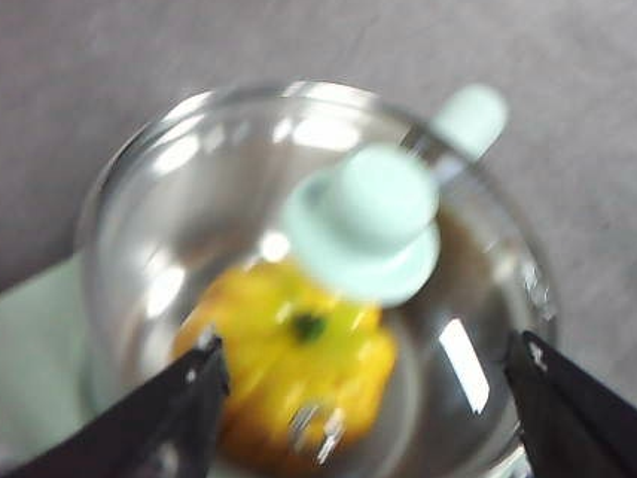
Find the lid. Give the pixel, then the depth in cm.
[360, 221], 18.8 cm
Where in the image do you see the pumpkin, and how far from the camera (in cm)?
[292, 364], 24.2 cm
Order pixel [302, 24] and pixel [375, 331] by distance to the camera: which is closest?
pixel [375, 331]
